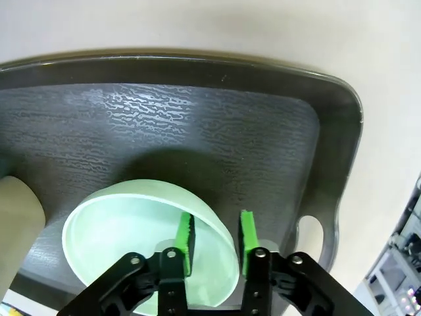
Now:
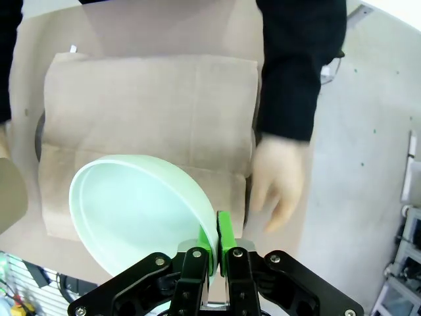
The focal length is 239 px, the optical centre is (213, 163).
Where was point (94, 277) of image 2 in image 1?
out of view
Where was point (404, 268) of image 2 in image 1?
[409, 243]
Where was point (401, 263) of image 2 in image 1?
[407, 237]
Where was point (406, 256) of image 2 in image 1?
[413, 232]
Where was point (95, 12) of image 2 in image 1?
out of view
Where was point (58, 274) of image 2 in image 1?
hidden
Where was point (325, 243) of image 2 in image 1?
hidden
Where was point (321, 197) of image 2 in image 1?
hidden
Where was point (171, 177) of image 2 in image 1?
moved
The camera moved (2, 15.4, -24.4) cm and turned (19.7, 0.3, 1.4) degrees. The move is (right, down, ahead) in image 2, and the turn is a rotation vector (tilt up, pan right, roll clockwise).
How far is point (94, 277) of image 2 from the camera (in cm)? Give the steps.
In image 1: out of view, so can't triangulate
Estimated depth ≈ 42.5 cm
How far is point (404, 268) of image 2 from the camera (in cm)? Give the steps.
In image 1: (409, 243)
Lens distortion: too large to triangulate
Estimated depth ≈ 122.3 cm
